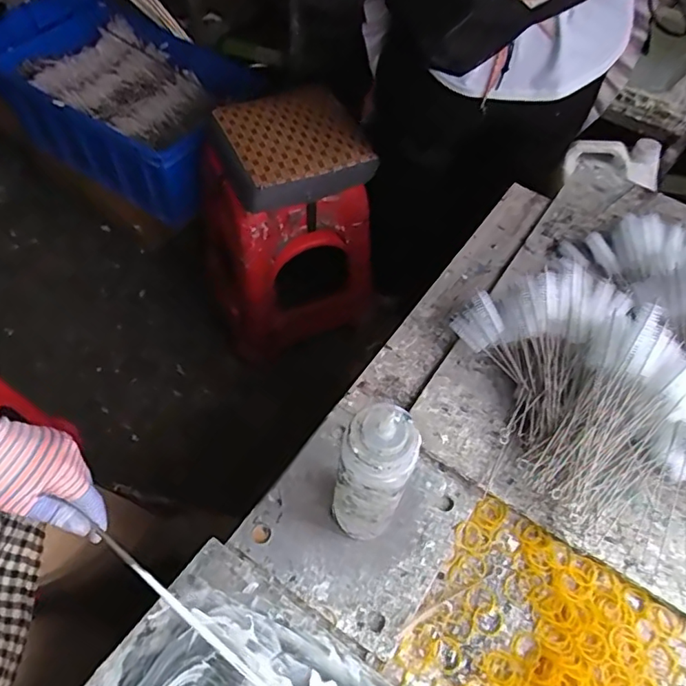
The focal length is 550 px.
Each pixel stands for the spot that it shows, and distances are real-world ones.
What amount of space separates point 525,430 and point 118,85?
1.302 m

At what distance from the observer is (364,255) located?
127.0 cm

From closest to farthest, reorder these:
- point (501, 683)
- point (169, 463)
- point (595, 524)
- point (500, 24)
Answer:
1. point (501, 683)
2. point (595, 524)
3. point (500, 24)
4. point (169, 463)

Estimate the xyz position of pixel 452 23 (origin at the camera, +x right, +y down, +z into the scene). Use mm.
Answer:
(139, -405, 698)

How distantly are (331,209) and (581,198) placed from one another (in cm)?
49.6

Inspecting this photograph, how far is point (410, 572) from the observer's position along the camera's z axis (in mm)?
543

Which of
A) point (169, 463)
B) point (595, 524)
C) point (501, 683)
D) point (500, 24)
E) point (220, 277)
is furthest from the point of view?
point (220, 277)

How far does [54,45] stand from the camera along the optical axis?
4.366 feet

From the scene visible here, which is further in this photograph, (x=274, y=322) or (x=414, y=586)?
(x=274, y=322)

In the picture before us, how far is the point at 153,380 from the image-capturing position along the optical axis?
138.7cm

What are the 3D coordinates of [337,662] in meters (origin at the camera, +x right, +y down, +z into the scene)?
(-0.005, 0.291, 0.501)

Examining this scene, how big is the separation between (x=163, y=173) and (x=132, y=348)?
1.544ft

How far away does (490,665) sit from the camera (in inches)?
19.88

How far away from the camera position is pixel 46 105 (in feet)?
4.294

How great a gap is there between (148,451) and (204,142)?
2.317 ft

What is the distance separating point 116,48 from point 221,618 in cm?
138.4

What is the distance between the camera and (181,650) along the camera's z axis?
505 millimetres

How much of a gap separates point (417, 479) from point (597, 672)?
0.768 ft

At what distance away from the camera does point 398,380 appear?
66.2 centimetres

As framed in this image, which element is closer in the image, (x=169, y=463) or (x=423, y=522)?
(x=423, y=522)

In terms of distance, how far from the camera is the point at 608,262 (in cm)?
70.1

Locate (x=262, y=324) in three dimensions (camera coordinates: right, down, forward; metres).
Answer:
(-0.194, -0.046, 1.329)

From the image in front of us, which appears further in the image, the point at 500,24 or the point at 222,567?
the point at 500,24
